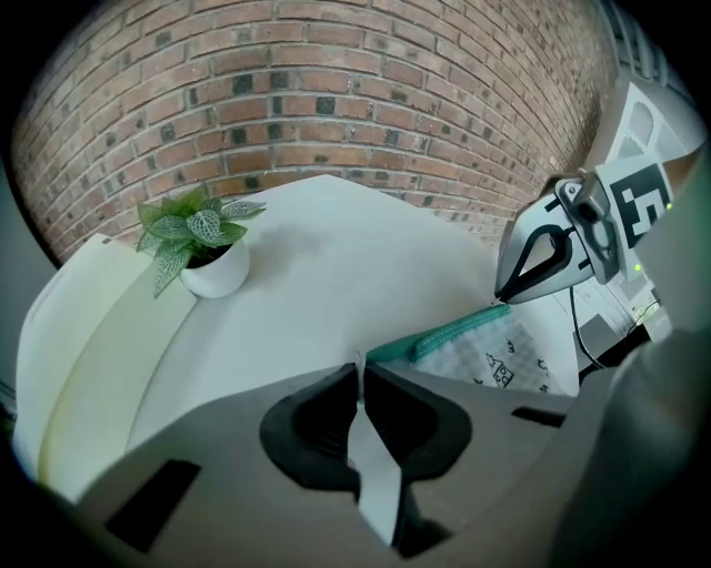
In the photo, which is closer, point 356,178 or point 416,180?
point 356,178

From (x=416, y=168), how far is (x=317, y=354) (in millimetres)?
569

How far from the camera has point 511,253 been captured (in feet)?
0.426

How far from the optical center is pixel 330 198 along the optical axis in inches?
11.37

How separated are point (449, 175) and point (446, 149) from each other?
0.102 m

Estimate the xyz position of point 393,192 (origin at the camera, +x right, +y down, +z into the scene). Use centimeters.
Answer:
(11.6, -29.0, 49.7)

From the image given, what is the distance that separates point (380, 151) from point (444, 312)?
1.491ft

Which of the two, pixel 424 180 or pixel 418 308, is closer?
pixel 418 308

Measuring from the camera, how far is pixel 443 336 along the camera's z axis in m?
0.115

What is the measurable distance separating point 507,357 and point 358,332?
0.420ft

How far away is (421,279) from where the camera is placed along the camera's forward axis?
0.176 m

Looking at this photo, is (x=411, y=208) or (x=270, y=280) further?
(x=411, y=208)

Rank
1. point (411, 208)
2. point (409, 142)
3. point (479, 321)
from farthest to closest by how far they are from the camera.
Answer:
1. point (409, 142)
2. point (411, 208)
3. point (479, 321)

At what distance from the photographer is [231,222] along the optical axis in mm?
98

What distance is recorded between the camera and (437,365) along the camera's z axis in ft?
0.339

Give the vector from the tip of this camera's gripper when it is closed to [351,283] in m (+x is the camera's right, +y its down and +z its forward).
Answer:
(-0.014, -0.052, 0.050)

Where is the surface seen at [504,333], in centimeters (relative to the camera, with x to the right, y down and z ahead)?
(13.7, 4.8, 12.4)

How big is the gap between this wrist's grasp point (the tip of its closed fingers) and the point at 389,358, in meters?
0.020

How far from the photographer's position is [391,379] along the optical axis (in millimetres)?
81

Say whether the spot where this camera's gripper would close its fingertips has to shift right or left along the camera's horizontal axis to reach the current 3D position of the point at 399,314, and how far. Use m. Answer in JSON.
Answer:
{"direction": "right", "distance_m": 0.028}

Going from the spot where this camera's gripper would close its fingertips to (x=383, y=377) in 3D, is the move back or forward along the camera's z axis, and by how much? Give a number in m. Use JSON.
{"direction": "back", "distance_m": 0.023}

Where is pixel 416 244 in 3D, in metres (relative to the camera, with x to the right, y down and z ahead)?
(0.079, -0.052, 0.219)

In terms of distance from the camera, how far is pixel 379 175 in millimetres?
442

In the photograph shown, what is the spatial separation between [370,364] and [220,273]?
129mm

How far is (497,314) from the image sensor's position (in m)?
0.136

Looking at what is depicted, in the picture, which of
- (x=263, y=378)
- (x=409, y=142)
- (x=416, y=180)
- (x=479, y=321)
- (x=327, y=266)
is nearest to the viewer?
(x=263, y=378)

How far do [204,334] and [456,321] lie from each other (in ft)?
0.682
